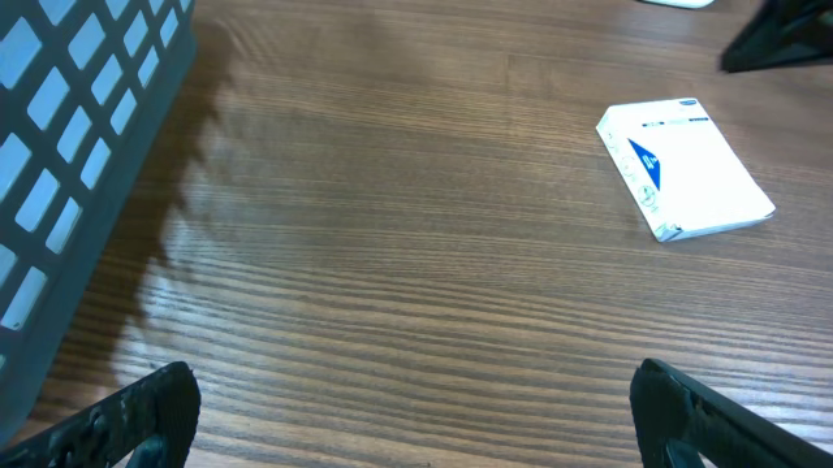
How far in the gripper's pointing direction does the white box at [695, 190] lie beyond the fingertips? [centimetres]
19.9 centimetres or so.

Give the horizontal offset in the image from the fingertips to the white box. [centimetres]
It comes to 18.8 centimetres right.

